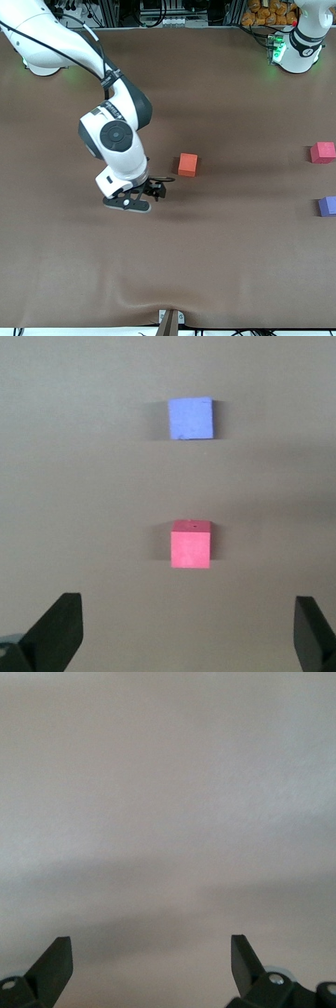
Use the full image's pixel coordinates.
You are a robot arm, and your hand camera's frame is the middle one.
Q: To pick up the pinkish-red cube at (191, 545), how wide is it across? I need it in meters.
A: 0.064 meters
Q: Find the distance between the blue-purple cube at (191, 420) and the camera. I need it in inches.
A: 20.6 inches
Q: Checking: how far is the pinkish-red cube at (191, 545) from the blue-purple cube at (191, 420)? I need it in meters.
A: 0.189 meters
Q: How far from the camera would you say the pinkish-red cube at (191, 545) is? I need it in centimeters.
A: 55.5 centimeters
